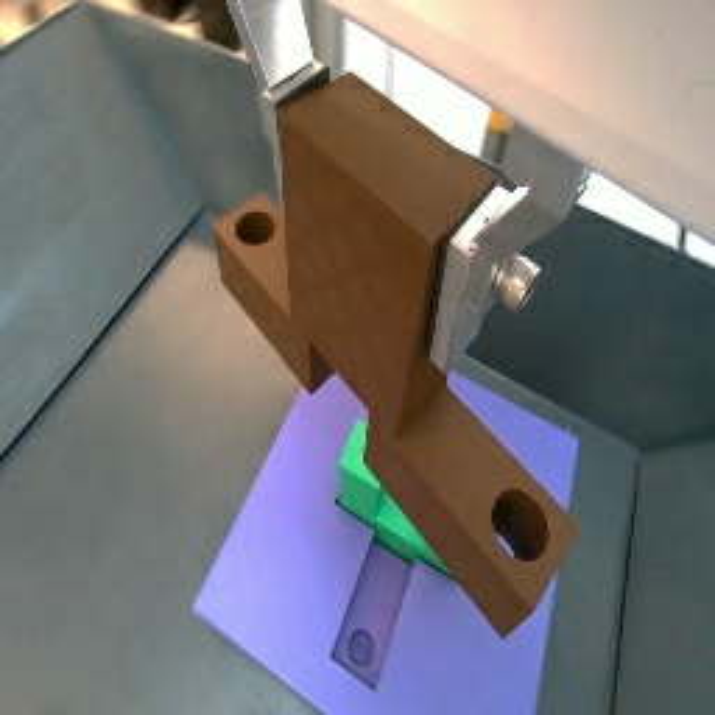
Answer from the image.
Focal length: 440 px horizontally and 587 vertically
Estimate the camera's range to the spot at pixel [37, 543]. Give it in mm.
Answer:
373 mm
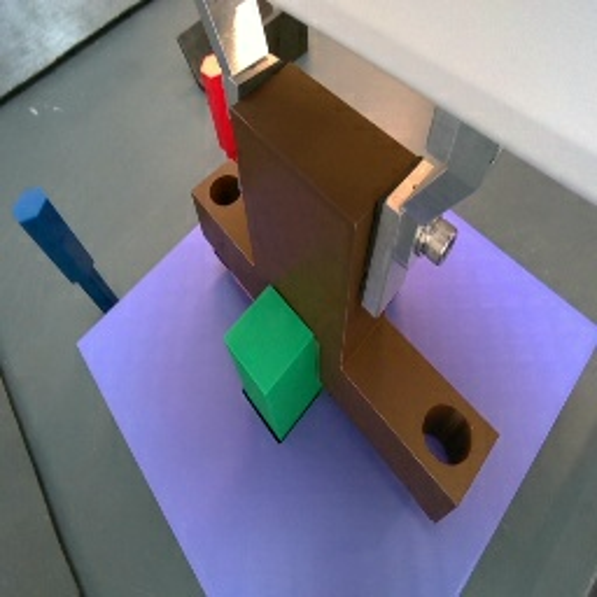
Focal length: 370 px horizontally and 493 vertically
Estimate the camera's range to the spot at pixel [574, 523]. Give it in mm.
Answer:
220 mm
